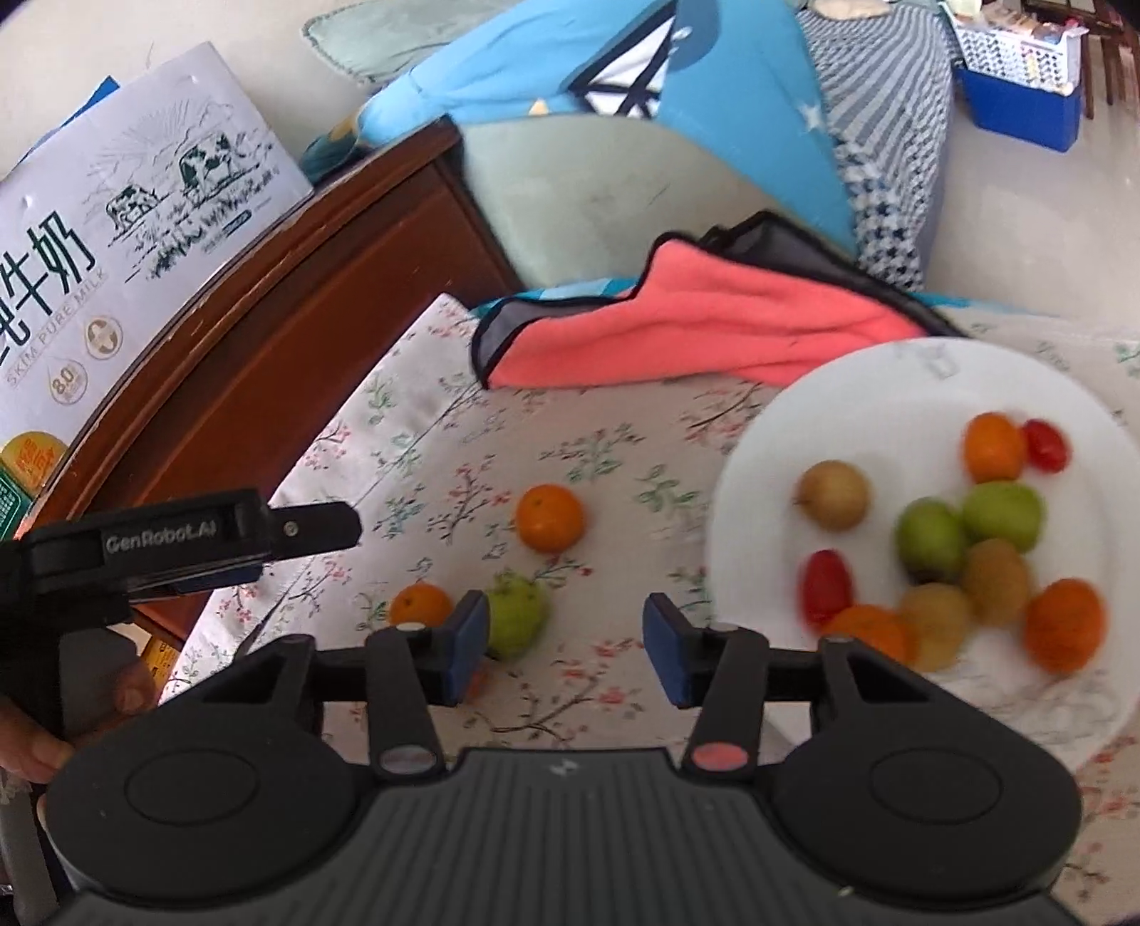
Does the orange at (548, 516) measure less than 1 cm from side to side? Write 1 for yes and 0 for no.
0
Which of the two, the green fruit at (999, 509) or the orange at (548, 516), is further from the camera?
the orange
Taking depth into account, what's the distance between the orange at (548, 516) and the green fruit at (999, 509)? Round it.
about 19 cm
